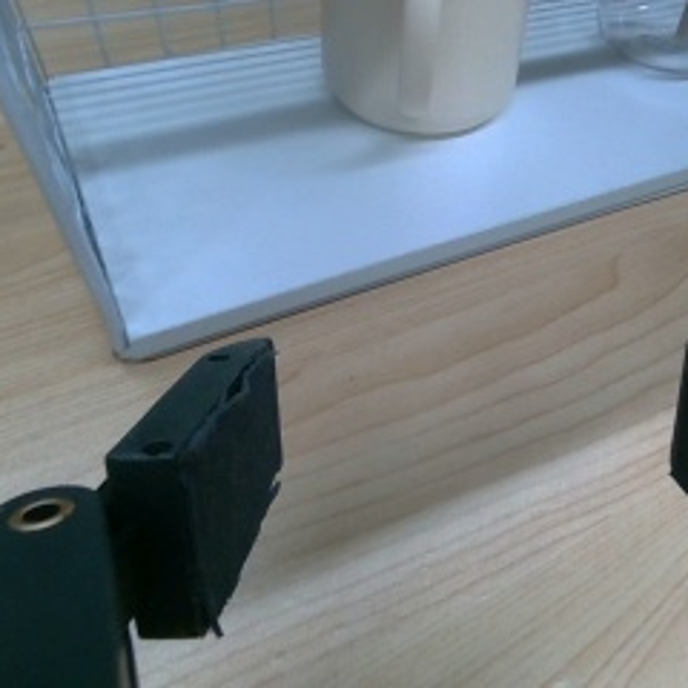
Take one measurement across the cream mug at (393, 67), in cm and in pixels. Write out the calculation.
Real size ≈ 7.8 cm
Edge pixels: (325, 67), (517, 67)
Size in the image = 517 - 325 = 192 px
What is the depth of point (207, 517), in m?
0.07
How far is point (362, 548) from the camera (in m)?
0.17
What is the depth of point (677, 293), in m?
0.24
